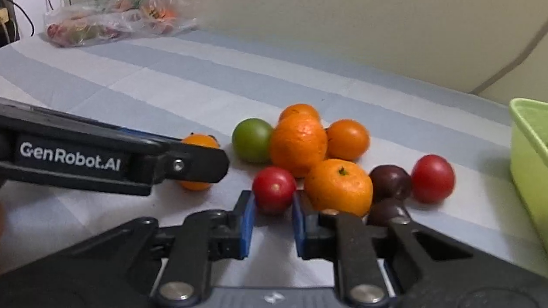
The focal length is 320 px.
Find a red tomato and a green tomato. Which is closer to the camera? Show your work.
Red tomato: at (273, 189), depth ≈ 15.7 cm
Green tomato: at (252, 139), depth ≈ 19.6 cm
Compare the depths: 15.7 < 19.6
Closer to the camera: red tomato
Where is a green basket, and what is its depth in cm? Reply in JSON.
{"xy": [540, 190], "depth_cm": 14.6}
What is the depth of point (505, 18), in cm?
29.8
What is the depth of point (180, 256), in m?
0.072
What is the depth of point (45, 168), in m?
0.075
